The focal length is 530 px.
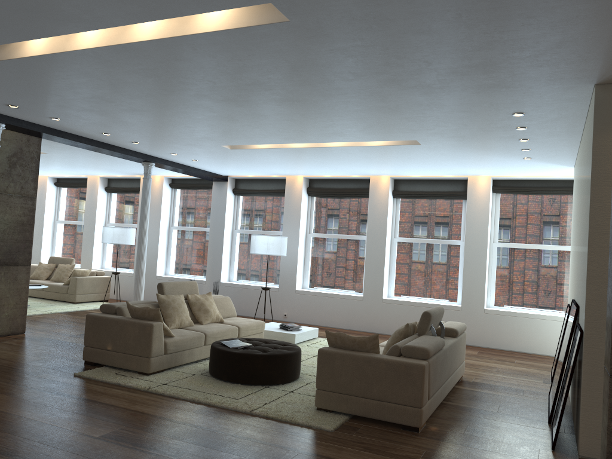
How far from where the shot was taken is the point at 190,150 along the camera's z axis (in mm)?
8641

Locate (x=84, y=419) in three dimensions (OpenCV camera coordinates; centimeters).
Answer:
(-180, 155, 431)

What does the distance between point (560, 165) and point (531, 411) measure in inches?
159

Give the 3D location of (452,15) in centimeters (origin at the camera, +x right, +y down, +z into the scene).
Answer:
(90, -132, 326)

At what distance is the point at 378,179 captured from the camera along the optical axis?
10257 mm

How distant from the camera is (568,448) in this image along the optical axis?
4392 millimetres

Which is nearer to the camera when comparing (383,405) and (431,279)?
(383,405)

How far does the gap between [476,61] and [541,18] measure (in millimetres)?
768

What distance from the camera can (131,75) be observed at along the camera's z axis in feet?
16.0

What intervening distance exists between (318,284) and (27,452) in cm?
772

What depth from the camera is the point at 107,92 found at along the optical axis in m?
5.53

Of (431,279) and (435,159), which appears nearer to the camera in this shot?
(435,159)

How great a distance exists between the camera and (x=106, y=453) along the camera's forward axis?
12.0 ft

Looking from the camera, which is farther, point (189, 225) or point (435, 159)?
point (189, 225)

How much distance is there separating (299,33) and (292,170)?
646 centimetres

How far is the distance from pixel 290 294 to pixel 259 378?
17.3ft

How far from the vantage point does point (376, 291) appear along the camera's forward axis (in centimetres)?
1013

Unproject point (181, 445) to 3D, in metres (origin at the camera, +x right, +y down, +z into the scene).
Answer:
(-0.92, 1.59, 3.91)

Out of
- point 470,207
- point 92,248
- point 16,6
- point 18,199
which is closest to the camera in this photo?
point 16,6

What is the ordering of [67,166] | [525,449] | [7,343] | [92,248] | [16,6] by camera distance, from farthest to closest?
1. [92,248]
2. [67,166]
3. [7,343]
4. [525,449]
5. [16,6]

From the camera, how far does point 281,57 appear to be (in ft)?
13.7

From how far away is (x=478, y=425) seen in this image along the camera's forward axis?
485 cm

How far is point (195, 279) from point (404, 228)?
4.83m
